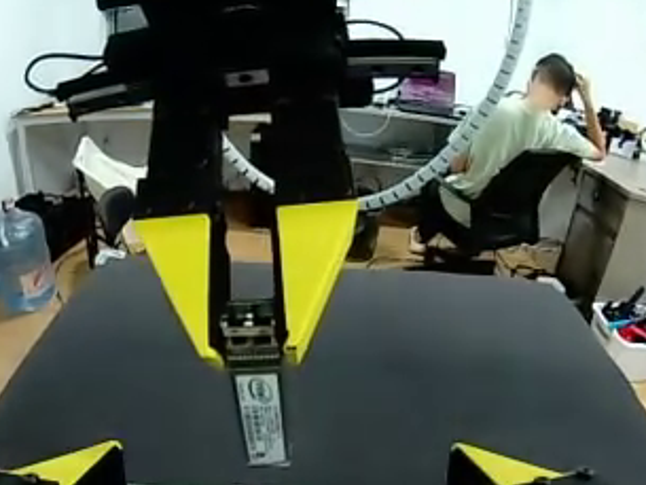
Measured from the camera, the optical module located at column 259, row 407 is 12 cm away.
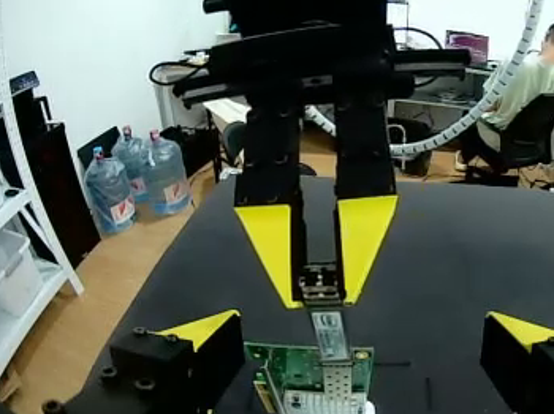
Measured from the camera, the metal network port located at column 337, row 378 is 16 cm away.
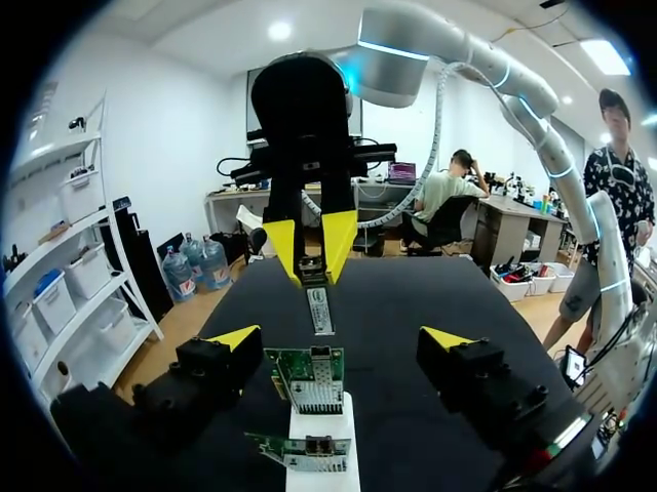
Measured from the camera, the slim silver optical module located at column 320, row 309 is 14 cm away.
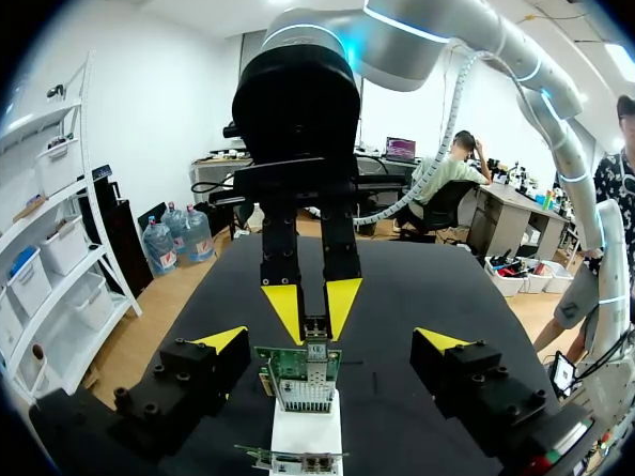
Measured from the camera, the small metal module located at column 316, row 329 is 14 cm away.
